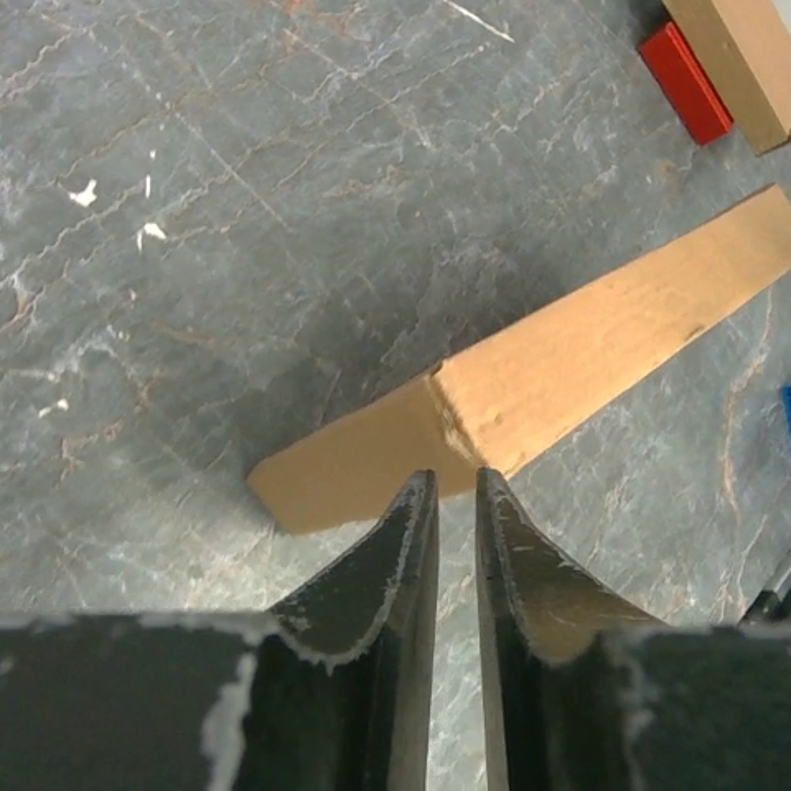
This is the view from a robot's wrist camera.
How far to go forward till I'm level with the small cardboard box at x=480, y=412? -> Roughly 2.3 cm
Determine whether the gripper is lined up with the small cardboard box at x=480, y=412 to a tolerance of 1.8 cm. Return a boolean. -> True
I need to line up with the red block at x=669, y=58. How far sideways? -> Right by 13.9 cm
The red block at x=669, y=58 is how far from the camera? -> Roughly 46.3 cm
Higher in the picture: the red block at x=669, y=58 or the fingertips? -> The red block at x=669, y=58
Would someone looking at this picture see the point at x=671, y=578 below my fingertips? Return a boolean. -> True
